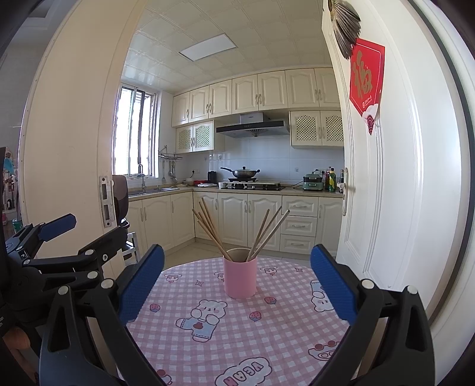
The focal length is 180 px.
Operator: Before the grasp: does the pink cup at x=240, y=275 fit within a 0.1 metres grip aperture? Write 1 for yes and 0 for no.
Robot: 1
